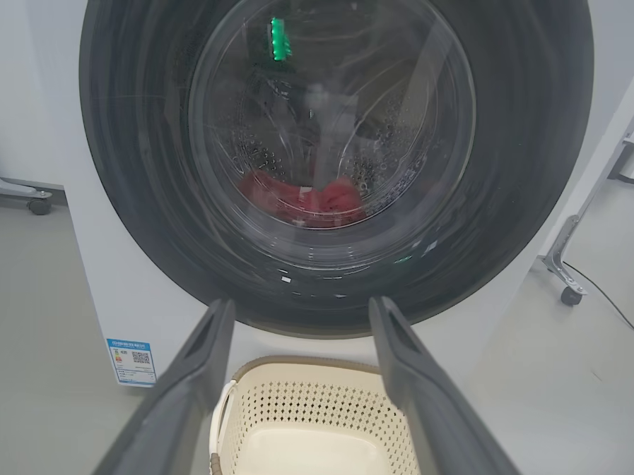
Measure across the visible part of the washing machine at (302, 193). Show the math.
Physical span: about 50.1 cm
Edge pixels: (66, 193), (561, 193)
Span in the image = 561 - 66 = 495 px
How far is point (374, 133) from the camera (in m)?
0.401
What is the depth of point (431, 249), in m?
0.380
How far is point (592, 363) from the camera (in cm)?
78.2
